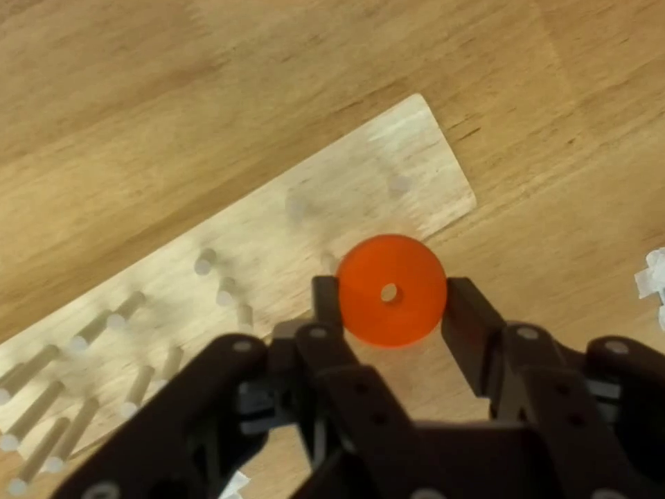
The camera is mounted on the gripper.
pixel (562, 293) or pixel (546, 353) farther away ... pixel (562, 293)
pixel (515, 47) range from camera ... 224 millimeters
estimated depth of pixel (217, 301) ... 181 millimeters
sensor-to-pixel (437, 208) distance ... 217 millimeters
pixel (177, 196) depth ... 206 millimeters
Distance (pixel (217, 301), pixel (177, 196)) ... 53 millimeters
